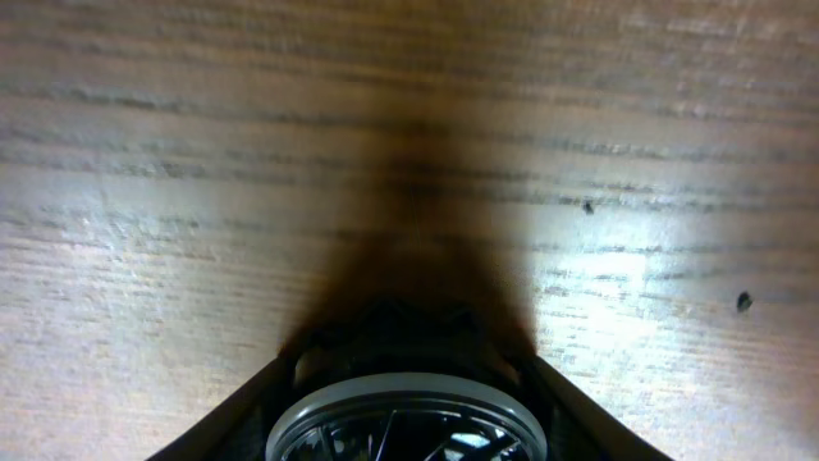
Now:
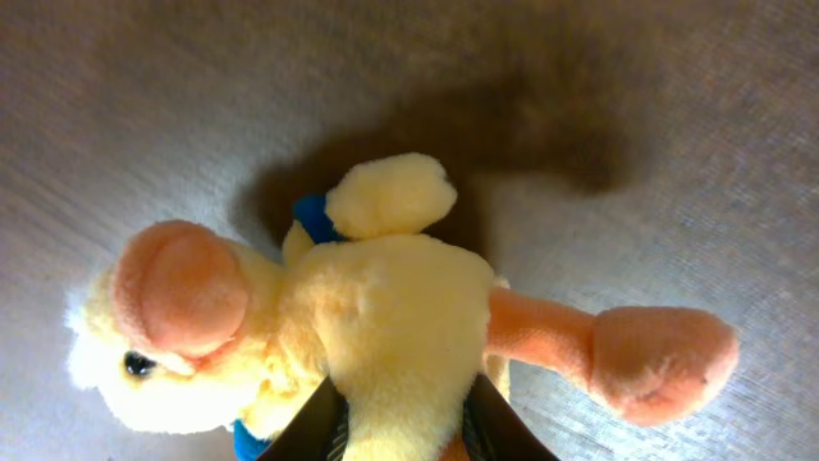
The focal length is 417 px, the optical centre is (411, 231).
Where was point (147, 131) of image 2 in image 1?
out of view
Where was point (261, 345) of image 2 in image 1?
out of view
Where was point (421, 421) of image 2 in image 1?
out of view
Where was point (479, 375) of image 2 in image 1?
on the gripper
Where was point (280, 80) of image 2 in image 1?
out of view
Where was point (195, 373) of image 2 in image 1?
out of view
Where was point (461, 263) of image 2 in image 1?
out of view
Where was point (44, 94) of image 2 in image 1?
out of view
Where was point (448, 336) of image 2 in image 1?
out of view
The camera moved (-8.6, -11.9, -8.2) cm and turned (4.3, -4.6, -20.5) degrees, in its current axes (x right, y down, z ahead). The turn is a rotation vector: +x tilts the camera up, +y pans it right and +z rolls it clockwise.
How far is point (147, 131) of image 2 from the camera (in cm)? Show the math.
In image 1: out of view, so can't triangulate
Depth by eye ≈ 13.5 cm
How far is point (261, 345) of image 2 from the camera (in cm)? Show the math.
In image 1: out of view, so can't triangulate
Depth by eye ≈ 9.8 cm
